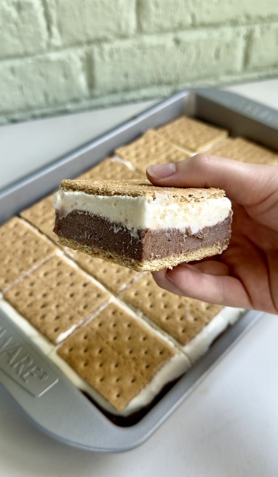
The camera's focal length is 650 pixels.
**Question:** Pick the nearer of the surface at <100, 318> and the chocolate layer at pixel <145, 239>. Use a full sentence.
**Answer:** Between the surface at <100, 318> and the chocolate layer at pixel <145, 239>, the one closer to the camera is the chocolate layer at pixel <145, 239>.

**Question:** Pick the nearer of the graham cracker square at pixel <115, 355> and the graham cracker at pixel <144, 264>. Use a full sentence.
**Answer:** Between the graham cracker square at pixel <115, 355> and the graham cracker at pixel <144, 264>, the one closer to the camera is the graham cracker.

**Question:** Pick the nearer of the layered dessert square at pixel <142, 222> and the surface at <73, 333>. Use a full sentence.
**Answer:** Between the layered dessert square at pixel <142, 222> and the surface at <73, 333>, the one closer to the camera is the layered dessert square at pixel <142, 222>.

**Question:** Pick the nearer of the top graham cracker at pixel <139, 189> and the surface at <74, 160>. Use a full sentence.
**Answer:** Between the top graham cracker at pixel <139, 189> and the surface at <74, 160>, the one closer to the camera is the top graham cracker at pixel <139, 189>.

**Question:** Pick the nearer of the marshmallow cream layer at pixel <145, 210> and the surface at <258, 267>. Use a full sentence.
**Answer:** Between the marshmallow cream layer at pixel <145, 210> and the surface at <258, 267>, the one closer to the camera is the marshmallow cream layer at pixel <145, 210>.

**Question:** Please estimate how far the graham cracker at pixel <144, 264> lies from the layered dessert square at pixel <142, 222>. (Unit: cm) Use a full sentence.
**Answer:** As the crow flies, the graham cracker at pixel <144, 264> to the layered dessert square at pixel <142, 222> is 2.0cm.

